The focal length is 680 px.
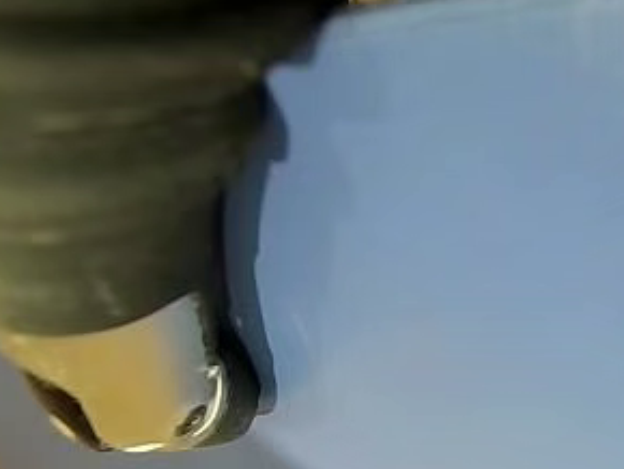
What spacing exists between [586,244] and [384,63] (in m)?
0.023

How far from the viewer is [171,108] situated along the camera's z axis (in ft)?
0.229

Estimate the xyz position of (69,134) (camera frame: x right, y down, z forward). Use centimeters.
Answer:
(-2.2, -0.9, 6.8)

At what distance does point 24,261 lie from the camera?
0.078 m

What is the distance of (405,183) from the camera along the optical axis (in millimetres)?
64

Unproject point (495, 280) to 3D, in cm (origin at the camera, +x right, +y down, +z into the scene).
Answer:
(1.7, 0.4, 6.2)

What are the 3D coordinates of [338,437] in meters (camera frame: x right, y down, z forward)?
(0.004, 0.029, 0.094)

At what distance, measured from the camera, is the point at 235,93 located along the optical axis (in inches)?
2.82

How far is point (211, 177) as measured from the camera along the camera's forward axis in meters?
0.078

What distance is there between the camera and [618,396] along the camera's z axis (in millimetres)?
59

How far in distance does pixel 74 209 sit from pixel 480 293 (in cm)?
4.2

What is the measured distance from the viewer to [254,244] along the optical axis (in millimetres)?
84

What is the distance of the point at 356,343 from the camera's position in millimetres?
81

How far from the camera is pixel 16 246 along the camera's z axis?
76mm

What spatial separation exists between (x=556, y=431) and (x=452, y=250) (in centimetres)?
2.2

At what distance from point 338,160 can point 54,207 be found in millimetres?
29

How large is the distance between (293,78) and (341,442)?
5.2 centimetres
